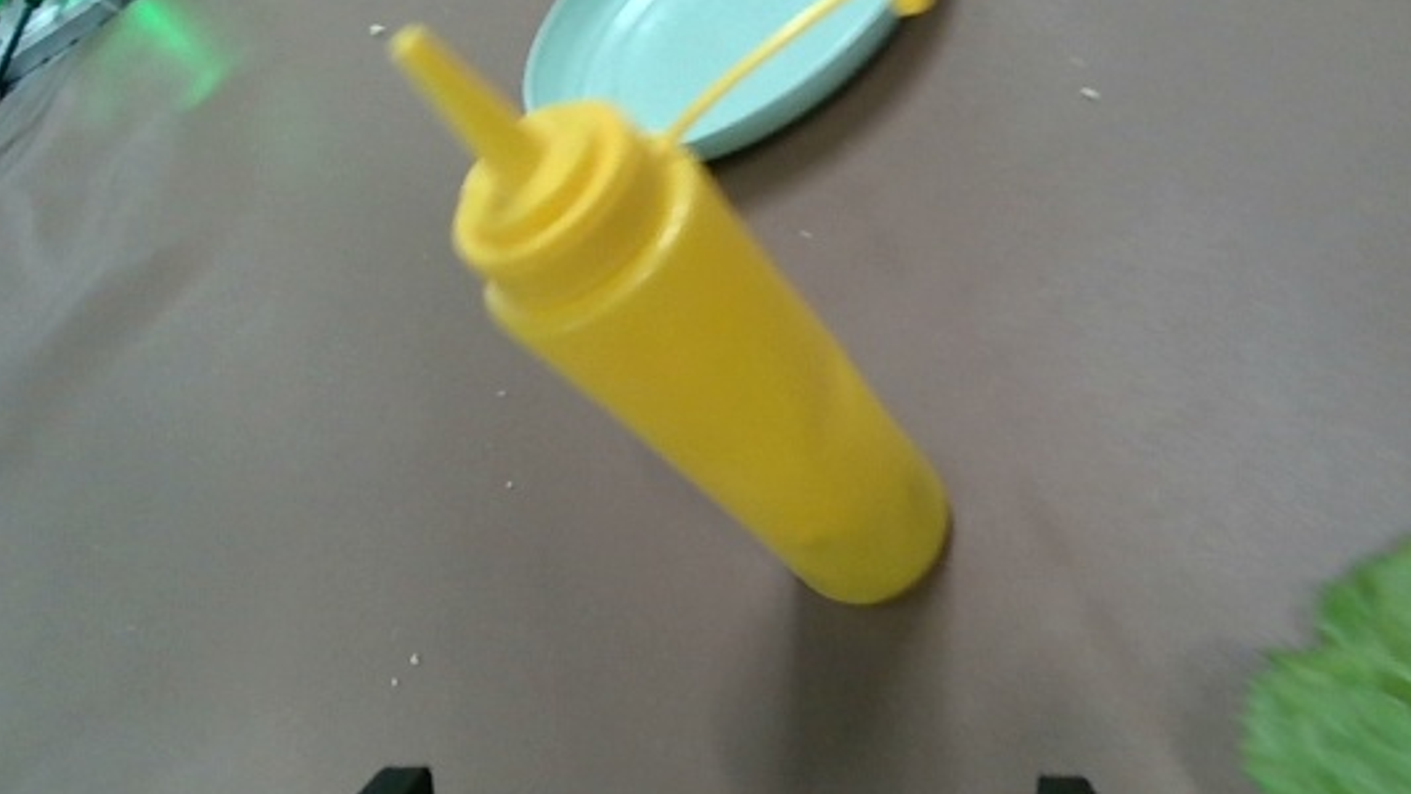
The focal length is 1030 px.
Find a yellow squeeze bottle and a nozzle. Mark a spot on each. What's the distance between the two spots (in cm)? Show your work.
Yellow squeeze bottle: pixel (607, 244), depth ≈ 17.2 cm
Nozzle: pixel (483, 120), depth ≈ 16.4 cm
Difference in the image plane ≈ 2.6 cm
Depth difference = 17.2 − 16.4 = 0.8 cm
Distance = √(difference in the image plane² + depth difference²) = √(2.6² + 0.8²) = 2.7 cm
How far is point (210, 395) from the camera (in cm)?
49.8
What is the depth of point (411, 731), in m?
0.33
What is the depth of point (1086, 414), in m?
0.28
